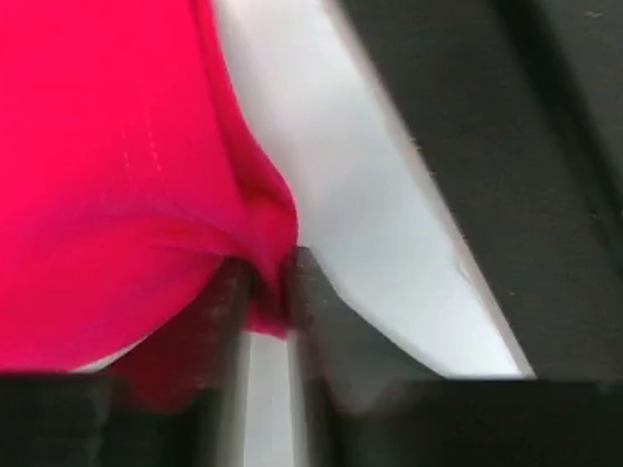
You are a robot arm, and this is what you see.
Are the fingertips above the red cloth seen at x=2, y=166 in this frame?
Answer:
no
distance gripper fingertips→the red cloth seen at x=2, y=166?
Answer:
65 mm
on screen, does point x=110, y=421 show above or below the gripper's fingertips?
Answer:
below
